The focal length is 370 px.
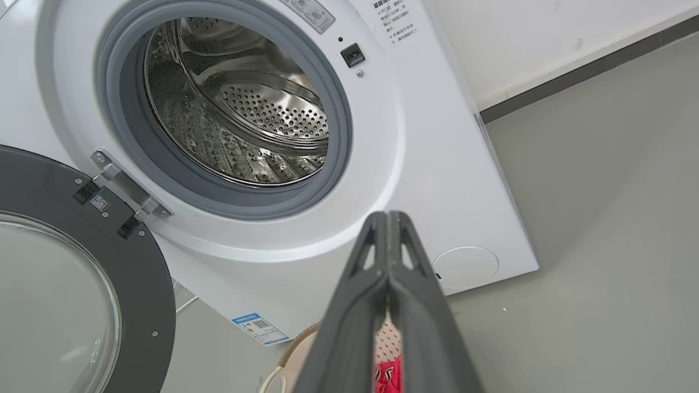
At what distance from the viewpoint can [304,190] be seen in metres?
0.606

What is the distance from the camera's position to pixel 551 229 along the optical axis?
2.254 ft

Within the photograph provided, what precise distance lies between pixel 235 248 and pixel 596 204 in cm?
68.3

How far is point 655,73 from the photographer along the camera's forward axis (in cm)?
82.3

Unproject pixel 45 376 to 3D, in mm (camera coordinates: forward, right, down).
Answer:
(460, -371, 220)

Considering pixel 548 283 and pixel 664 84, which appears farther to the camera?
pixel 664 84

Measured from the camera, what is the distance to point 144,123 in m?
0.578

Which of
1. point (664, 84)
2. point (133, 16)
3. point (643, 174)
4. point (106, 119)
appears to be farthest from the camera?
point (664, 84)

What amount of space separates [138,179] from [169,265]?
181mm

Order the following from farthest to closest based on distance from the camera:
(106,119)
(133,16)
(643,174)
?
(643,174) → (106,119) → (133,16)

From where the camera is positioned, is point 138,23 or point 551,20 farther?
point 551,20

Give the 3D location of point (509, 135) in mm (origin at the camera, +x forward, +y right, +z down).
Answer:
(982, 437, -169)

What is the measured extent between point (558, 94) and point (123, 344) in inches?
44.31

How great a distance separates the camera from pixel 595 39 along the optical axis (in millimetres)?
897

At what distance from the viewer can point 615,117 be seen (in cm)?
80.1

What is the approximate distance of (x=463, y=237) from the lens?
1.880 ft

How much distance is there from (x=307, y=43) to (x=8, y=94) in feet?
1.357

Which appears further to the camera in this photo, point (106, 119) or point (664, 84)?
point (664, 84)

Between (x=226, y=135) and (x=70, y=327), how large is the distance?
1.721 feet

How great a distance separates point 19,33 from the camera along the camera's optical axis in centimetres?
46.0

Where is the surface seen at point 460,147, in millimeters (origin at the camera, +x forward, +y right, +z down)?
(473, 144, -65)

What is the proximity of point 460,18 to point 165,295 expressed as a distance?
2.937 feet

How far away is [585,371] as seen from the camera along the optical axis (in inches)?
19.18
